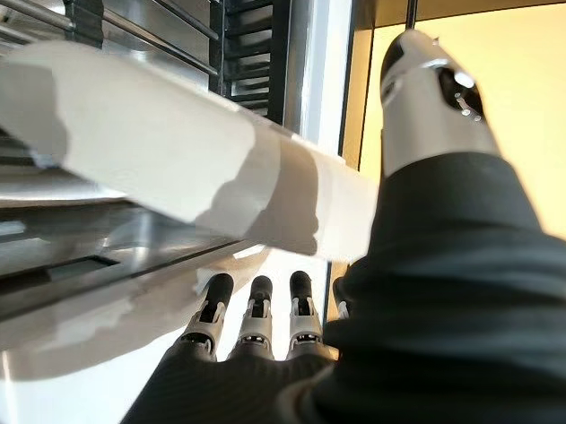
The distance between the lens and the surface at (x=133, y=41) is 18.3 cm.
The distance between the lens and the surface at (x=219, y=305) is 11.5 cm.
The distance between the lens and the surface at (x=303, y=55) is 25.2 cm.
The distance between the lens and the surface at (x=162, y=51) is 20.2 cm.
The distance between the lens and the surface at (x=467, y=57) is 30.3 cm.
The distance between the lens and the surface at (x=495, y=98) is 29.8 cm.
